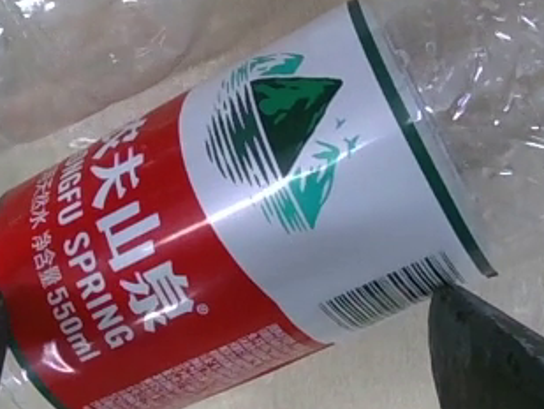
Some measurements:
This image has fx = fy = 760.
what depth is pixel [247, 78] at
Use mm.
136 mm
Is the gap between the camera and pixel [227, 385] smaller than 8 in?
Yes
